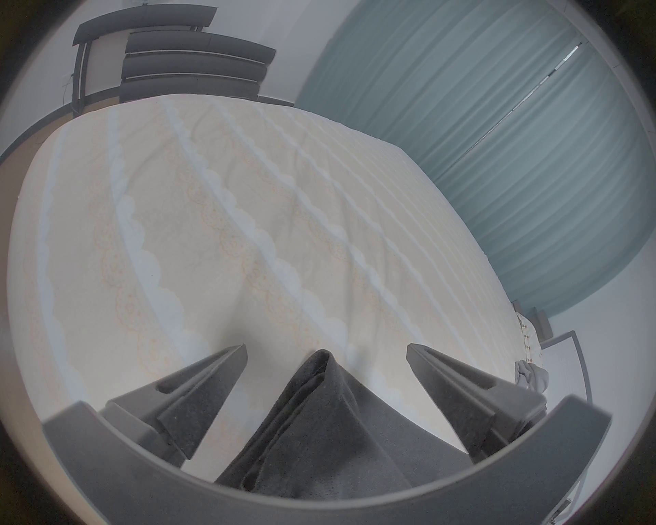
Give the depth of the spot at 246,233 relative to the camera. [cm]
Close to 12.8cm.

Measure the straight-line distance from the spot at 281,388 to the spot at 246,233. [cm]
About 11.0cm.

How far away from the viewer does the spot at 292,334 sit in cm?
11.1cm or so.

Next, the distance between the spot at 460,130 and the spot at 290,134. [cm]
About 143.4cm, straight-line.

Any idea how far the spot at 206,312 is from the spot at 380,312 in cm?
Estimated: 14.2cm.

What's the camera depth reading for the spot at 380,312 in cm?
The spot at 380,312 sits about 16.2cm away.

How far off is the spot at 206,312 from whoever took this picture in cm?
I'd say 8.8cm.

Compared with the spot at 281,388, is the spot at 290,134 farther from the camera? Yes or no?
yes

